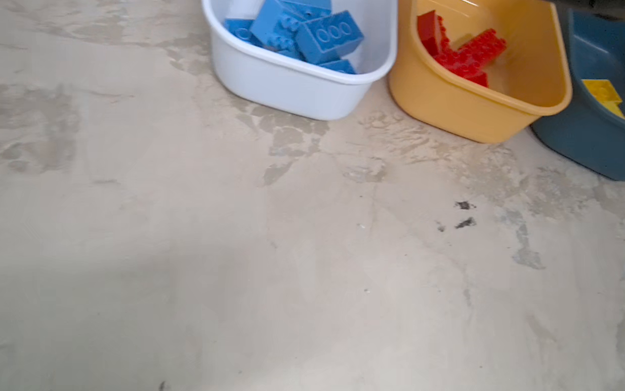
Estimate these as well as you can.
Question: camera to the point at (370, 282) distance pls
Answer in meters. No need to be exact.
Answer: Looks like 0.27 meters.

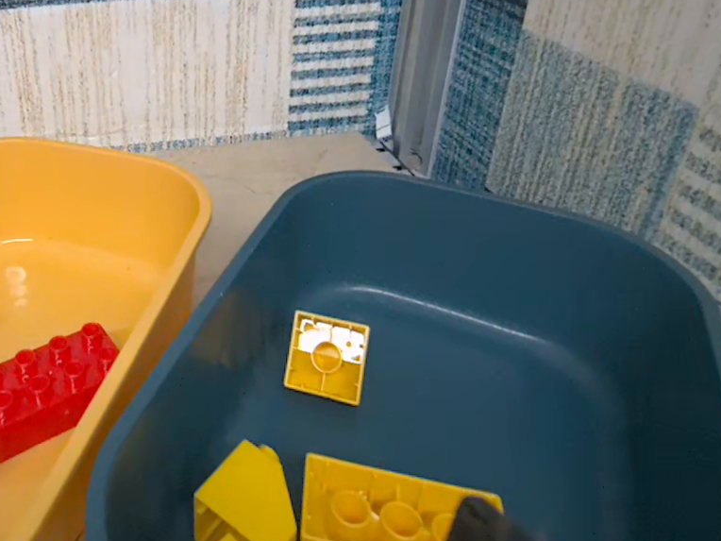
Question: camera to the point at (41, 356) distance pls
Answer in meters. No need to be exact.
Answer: Looks like 0.26 meters.

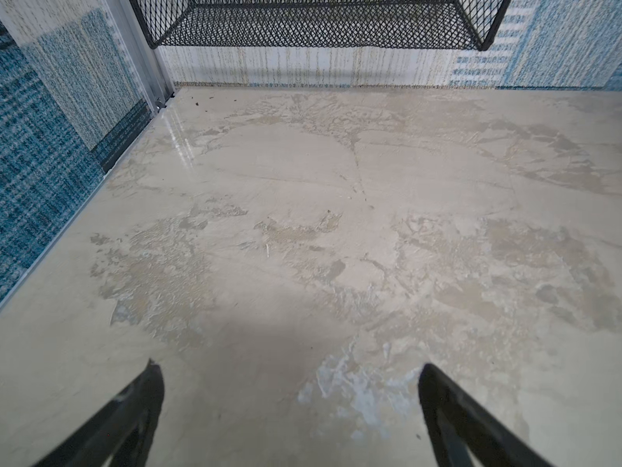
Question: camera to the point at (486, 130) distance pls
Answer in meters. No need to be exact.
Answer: Looks like 0.30 meters.

